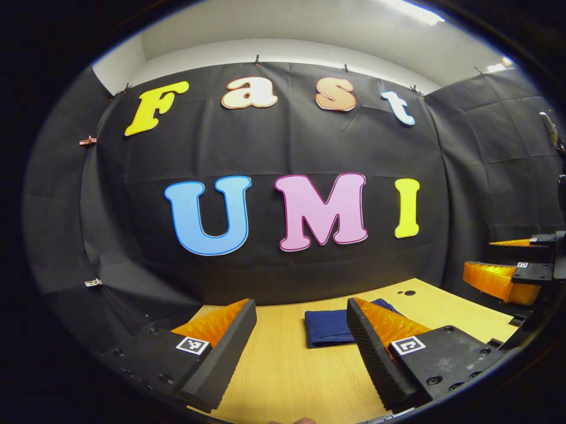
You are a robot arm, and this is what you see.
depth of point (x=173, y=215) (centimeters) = 64.5
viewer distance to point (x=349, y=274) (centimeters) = 71.0
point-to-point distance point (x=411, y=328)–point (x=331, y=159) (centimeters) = 68.9
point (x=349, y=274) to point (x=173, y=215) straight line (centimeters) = 75.5
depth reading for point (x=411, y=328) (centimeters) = 7.1
